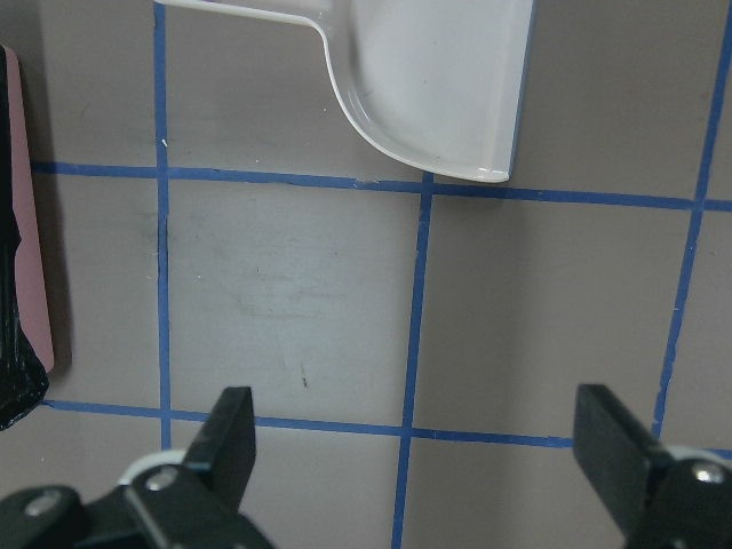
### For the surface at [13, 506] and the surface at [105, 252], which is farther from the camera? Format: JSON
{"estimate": "surface at [105, 252]"}

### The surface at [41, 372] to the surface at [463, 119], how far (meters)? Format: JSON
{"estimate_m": 0.419}

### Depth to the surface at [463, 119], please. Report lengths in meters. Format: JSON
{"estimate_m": 0.461}

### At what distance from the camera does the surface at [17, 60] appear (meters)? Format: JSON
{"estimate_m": 0.465}

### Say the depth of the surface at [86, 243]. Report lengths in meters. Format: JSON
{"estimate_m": 0.496}

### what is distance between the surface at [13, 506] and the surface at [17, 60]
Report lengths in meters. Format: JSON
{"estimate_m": 0.505}

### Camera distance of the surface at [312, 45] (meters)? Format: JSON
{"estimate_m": 0.456}

